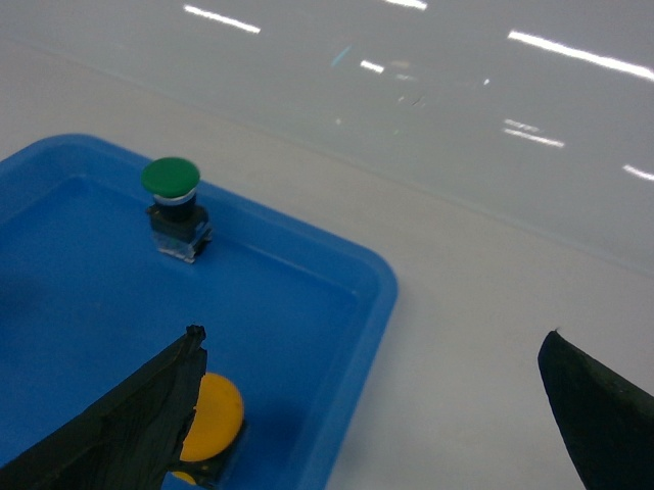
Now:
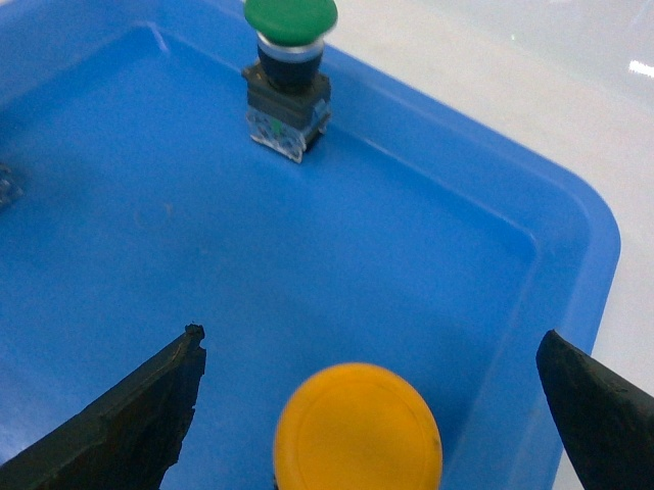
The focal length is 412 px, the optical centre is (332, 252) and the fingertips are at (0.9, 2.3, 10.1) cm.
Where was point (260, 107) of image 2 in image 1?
[160, 231]
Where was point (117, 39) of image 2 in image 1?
[56, 188]
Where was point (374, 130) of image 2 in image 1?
[244, 234]
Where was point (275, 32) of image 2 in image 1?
[161, 191]
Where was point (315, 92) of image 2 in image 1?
[196, 218]
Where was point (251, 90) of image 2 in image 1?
[153, 221]
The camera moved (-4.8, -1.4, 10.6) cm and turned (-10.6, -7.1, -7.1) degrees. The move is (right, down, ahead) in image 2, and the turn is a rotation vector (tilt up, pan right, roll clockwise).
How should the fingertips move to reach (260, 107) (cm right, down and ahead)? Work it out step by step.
Match in image 1: (160, 231)
Lens distortion: small
Corrected for the turn = (160, 231) rotated by (10.6, 7.1, 7.1) degrees = (221, 138)
Parallax in x = 221 - 260 = -39 px
Pixels from centre = 221 - 332 = -111 px
Depth = (focal length * move right - pixels from centre * move ahead) / parallax = (412 * (-4.8) - (-111) * 10.6) / (-39) = (-1977.6 - (-1176.6)) / (-39) = -801 / (-39) = 20.5 cm
Right of the camera = (x - centre x) * depth / focal length = (260 - 332) * 20.5 / 412 = -3.6 cm
Down from the camera = (y - centre y) * depth / focal length = (107 - 252) * 20.5 / 412 = -7.2 cm
Offset = (right, down, depth) - fingertips = (-3.6, -7.2, 20.5) - (0.9, 2.3, 10.1) = (-4.5, -9.5, 10.4) cm
Between the fingers? no
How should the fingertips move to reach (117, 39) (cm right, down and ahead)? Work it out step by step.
Match in image 1: (56, 188)
Lens distortion: small
Corrected for the turn = (56, 188) rotated by (10.6, 7.1, 7.1) degrees = (127, 84)
Parallax in y = 84 - 39 = 45 px
Pixels from centre = 84 - 252 = -168 px
Depth = (focal length * move down - pixels from centre * move ahead) / parallax = (412 * (-1.4) - (-168) * 10.6) / 45 = (-576.8 - (-1780.8)) / 45 = 1204 / 45 = 26.8 cm
Right of the camera ≈ -14.2 cm
Down from the camera ≈ -14.1 cm
Offset = (right, down, depth) - fingertips = (-14.2, -14.1, 26.8) - (0.9, 2.3, 10.1) = (-15.1, -16.4, 16.7) cm
Between the fingers? no
